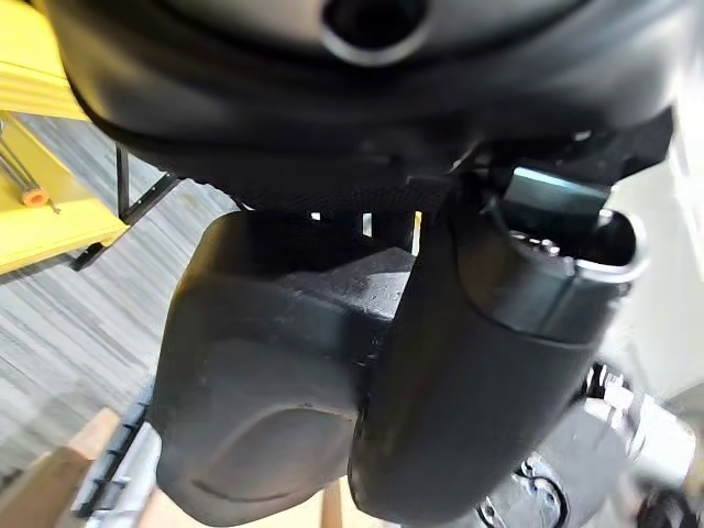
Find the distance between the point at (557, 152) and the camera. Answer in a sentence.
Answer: The depth is 0.047 metres.
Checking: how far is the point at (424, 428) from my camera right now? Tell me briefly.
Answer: 0.068 metres.
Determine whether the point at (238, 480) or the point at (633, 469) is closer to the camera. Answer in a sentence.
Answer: That's the point at (238, 480).
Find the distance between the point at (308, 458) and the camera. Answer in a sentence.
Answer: The camera is 0.142 metres from the point at (308, 458).
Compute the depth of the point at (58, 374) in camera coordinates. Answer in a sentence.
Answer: The point at (58, 374) sits about 0.730 metres away.
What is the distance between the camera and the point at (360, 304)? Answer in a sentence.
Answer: It's about 0.089 metres away.
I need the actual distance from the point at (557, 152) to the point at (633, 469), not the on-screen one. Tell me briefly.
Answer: About 0.224 metres apart.
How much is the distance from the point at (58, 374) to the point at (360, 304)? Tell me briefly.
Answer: About 0.954 metres, straight-line.
